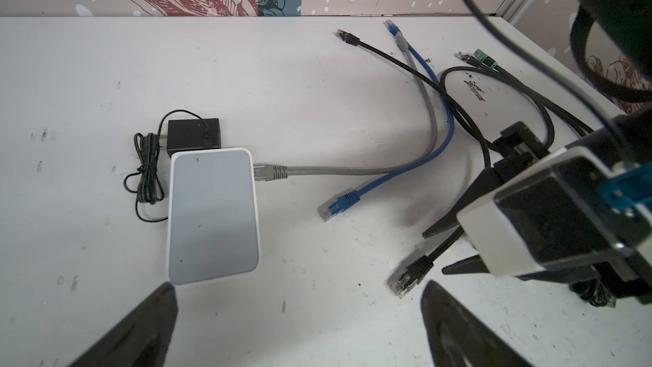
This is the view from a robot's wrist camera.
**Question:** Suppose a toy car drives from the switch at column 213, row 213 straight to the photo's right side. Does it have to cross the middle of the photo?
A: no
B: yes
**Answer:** B: yes

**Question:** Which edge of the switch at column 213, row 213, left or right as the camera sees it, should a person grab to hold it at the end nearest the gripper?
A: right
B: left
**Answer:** A: right

